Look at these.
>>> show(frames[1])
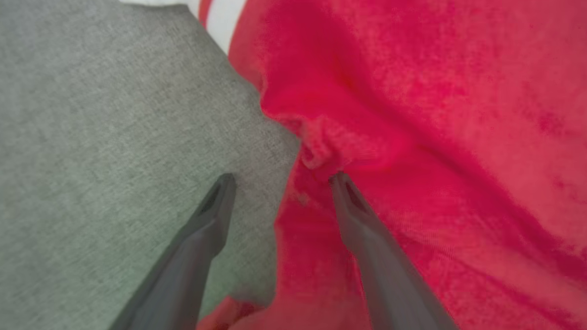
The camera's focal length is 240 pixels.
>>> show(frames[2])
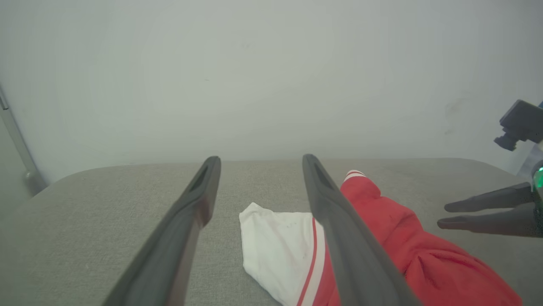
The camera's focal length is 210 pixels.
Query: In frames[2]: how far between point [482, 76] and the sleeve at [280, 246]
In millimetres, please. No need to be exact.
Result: 905
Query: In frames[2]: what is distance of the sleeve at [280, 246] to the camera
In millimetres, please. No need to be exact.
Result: 260
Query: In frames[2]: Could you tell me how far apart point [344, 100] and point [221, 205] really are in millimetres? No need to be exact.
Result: 500
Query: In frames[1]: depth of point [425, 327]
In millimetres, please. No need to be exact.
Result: 51
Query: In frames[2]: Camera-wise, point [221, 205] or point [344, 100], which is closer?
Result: point [221, 205]
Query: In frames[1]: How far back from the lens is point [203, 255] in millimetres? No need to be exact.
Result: 72
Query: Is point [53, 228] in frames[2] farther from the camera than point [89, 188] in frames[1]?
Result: yes
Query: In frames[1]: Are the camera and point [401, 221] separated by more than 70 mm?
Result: yes
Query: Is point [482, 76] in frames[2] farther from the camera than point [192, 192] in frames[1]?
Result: yes
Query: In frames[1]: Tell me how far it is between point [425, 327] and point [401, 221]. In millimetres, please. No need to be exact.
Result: 56
